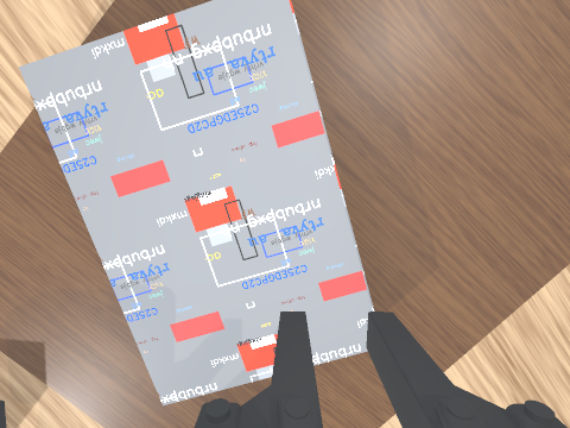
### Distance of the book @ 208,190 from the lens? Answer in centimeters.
Approximately 16.0cm

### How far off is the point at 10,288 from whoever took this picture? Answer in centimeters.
Approximately 19.5cm

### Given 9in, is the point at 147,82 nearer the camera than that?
Yes

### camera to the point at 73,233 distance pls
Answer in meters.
Approximately 0.189m

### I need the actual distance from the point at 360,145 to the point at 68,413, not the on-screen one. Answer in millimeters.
Approximately 259mm

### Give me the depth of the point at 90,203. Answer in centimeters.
Approximately 16.1cm

